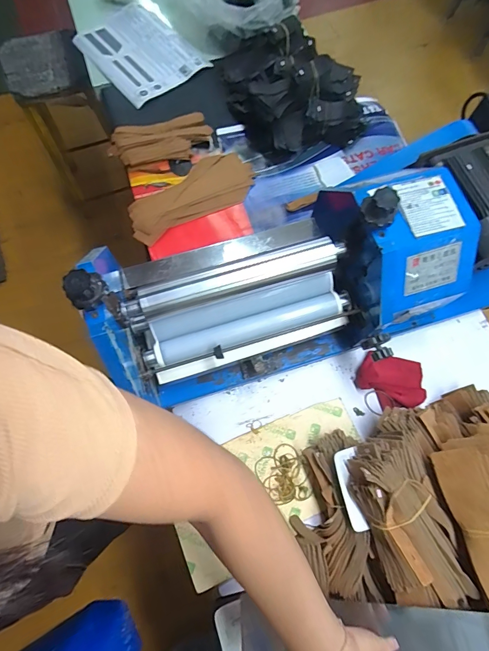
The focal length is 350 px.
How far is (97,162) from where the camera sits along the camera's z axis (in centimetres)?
153.2

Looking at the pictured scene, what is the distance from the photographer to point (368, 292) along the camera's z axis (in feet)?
1.753

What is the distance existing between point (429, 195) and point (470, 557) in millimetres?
453

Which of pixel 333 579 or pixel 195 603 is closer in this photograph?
pixel 333 579

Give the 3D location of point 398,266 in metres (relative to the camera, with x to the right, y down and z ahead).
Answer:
(0.194, -0.074, 0.446)

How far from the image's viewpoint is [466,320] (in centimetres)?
63.2

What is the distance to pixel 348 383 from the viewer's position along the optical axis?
600 mm

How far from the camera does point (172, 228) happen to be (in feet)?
2.233

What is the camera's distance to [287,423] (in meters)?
0.580

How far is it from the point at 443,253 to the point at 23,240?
1.656 metres

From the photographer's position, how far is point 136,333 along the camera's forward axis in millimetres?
519

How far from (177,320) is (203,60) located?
0.672 meters

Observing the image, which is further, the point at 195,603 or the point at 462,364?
the point at 195,603

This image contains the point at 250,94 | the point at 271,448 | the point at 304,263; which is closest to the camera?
the point at 304,263

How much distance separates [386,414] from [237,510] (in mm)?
340

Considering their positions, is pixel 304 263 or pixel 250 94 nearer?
pixel 304 263

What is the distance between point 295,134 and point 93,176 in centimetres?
117.6

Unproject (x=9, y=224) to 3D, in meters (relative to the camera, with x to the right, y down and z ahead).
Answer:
(-1.025, -0.439, 1.539)

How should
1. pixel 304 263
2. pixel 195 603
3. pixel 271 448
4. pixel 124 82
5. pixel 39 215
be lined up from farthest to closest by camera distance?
pixel 39 215
pixel 195 603
pixel 124 82
pixel 271 448
pixel 304 263

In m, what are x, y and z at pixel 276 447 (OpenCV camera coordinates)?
(0.052, 0.196, 0.567)

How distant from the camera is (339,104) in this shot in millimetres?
699

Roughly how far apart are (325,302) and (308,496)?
11.82 inches

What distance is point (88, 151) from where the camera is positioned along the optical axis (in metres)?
1.547
